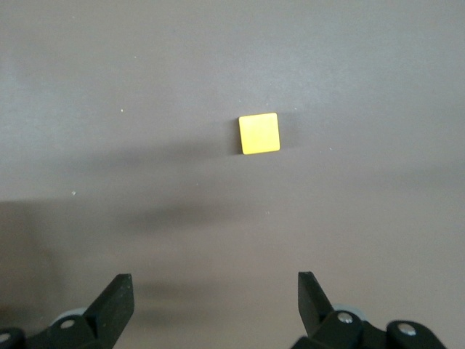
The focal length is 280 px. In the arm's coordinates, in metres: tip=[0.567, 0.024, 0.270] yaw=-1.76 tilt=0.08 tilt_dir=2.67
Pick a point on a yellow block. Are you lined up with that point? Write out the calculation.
Yellow block: at (259, 129)
Spot straight below the gripper: (229, 180)
Error right in the picture: about 0.040 m
Error up in the picture: about 0.078 m
Picture right, in the arm's axes = (cos(yaw), sin(yaw)) = (cos(-1.76), sin(-1.76)) = (-0.188, -0.982)
Picture up, in the arm's axes = (-sin(yaw), cos(yaw)) = (0.982, -0.188)
Move = error right * picture right + error up * picture up = 0.040 * (-0.188, -0.982) + 0.078 * (0.982, -0.188) = (0.069, -0.054) m
Goal = tip + move = (0.567, 0.024) + (0.069, -0.054) = (0.636, -0.030) m
Length of the move = sqrt(0.069^2 + (-0.054)^2) = 0.088 m
Lined up (within 0.02 m)? 0.088 >= 0.02, so no
